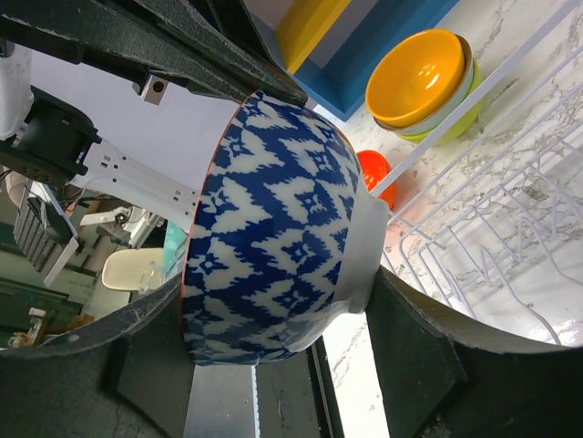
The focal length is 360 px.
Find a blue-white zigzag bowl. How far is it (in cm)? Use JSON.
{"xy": [288, 230], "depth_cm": 10.3}
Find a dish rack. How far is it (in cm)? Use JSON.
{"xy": [496, 255], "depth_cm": 33.6}
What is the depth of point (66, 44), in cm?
14.7
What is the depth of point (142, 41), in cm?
12.7
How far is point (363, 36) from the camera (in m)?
0.68
